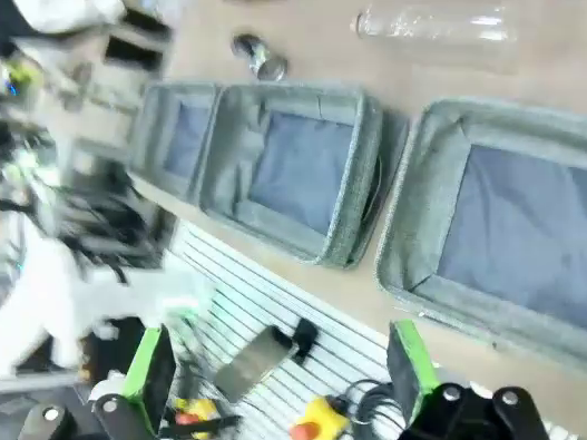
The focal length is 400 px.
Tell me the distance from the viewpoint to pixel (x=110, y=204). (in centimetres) 233.2cm
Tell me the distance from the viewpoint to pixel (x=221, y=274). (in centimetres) 92.8cm
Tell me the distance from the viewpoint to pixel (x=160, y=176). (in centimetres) 88.2cm
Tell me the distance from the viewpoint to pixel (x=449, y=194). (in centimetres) 44.7cm
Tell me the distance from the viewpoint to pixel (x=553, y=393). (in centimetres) 33.5cm
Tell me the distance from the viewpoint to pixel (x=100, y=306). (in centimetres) 81.3cm
